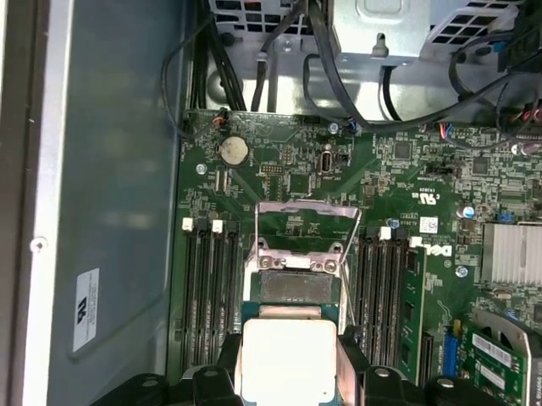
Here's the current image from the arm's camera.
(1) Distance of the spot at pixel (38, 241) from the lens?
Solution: about 96 mm
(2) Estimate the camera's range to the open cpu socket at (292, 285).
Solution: about 243 mm
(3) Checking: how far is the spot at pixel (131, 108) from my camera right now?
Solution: about 160 mm
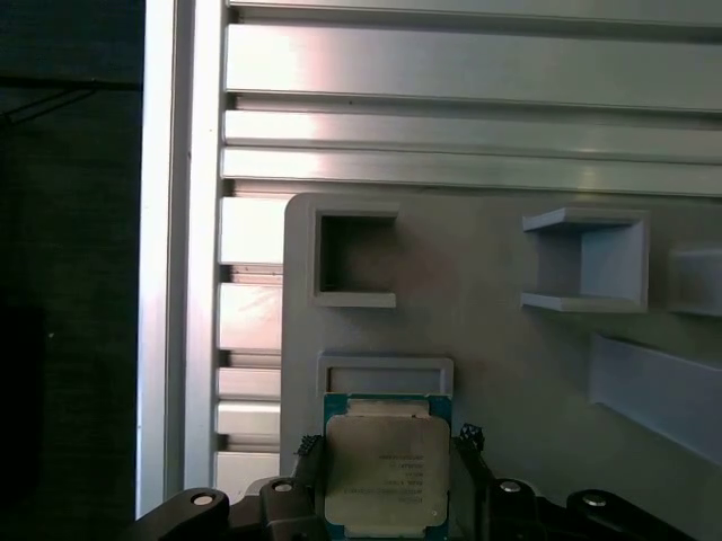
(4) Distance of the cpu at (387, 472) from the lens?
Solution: about 154 mm
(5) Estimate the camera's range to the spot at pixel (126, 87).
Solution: about 961 mm
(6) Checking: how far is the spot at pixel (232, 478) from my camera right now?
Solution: about 210 mm
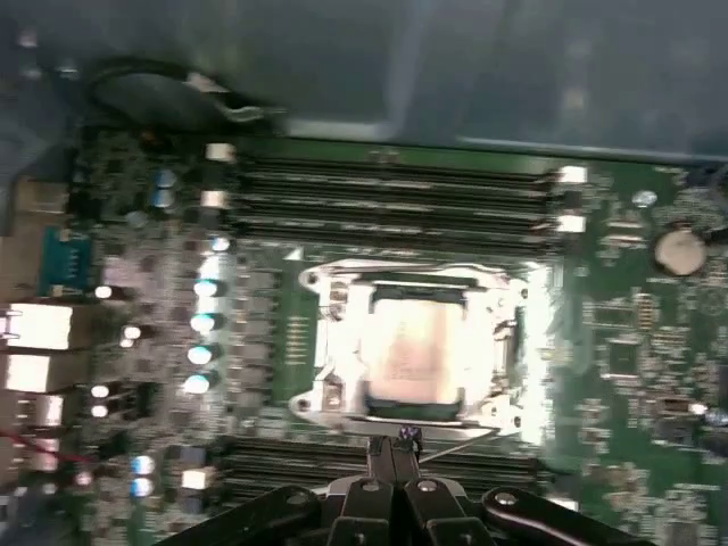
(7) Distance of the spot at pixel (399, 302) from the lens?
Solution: about 193 mm
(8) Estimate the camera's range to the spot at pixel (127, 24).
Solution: about 131 mm
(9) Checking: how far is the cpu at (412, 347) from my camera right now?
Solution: about 192 mm
